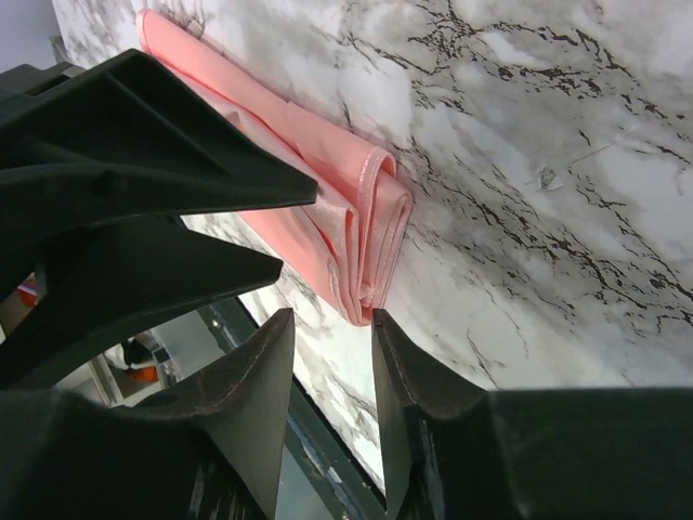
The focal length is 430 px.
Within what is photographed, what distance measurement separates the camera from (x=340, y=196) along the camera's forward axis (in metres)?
0.172

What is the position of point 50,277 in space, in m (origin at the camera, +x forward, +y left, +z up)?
(0.150, 0.107, -0.006)

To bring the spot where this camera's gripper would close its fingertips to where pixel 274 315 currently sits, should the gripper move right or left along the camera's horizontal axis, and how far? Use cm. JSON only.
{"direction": "left", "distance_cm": 1.8}

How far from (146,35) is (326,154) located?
191 millimetres

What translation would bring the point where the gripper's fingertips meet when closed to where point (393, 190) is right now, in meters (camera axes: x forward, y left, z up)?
(0.016, -0.023, 0.048)

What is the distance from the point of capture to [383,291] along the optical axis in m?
0.209

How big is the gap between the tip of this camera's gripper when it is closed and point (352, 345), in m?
0.118

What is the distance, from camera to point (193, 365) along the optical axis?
0.712 m

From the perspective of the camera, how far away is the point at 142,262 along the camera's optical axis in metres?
0.170

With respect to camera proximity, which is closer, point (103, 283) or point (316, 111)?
point (103, 283)

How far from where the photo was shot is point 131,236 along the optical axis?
0.177 metres

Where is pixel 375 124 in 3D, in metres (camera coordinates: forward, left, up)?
(0.174, -0.011, 0.057)

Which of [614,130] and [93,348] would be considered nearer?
[614,130]

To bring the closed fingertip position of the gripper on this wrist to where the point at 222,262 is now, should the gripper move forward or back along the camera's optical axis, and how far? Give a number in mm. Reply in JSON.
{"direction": "forward", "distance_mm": 38}

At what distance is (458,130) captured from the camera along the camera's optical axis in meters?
0.145

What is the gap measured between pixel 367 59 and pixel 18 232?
5.06 inches

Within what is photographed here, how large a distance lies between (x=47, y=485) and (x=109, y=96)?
0.428 ft

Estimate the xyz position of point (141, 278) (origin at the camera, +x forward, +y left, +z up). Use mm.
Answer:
(165, 81, -7)

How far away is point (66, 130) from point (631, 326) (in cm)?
17.4

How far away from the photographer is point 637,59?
0.100 m

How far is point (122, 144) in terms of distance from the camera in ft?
0.433

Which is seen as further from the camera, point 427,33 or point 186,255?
point 186,255

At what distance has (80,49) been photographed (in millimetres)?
498

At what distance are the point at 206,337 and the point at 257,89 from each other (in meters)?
0.409

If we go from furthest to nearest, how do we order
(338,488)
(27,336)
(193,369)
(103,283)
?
(193,369)
(338,488)
(103,283)
(27,336)

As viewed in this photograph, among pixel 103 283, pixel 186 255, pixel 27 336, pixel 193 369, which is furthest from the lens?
pixel 193 369

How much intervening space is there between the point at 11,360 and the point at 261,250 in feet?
0.634
